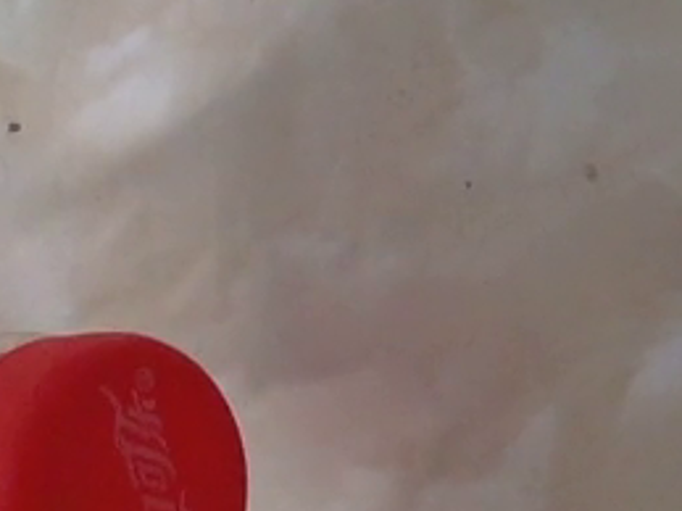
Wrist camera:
Query: Report the point-to-point distance between pixel (477, 275) and the red-capped bottle at pixel (72, 491). Give it in centimetres. Answer in a sentence.
Result: The distance from pixel (477, 275) to the red-capped bottle at pixel (72, 491) is 4.7 cm.
Query: Depth of the red-capped bottle at pixel (72, 491) from the viewer? Give it in centimetres. Answer in a sentence.
Result: In this image, the depth of the red-capped bottle at pixel (72, 491) is roughly 8.9 cm.
Query: So how far away from us is pixel (251, 367) in this picture? Give it in centimetres. Answer in a sentence.
Result: Measured from the camera, pixel (251, 367) is 13.1 cm away.
Query: Of the two, pixel (209, 219) and pixel (22, 27), which one is farther back? Answer in a sentence.
Result: For pixel (209, 219) versus pixel (22, 27), the deeper object is pixel (22, 27).
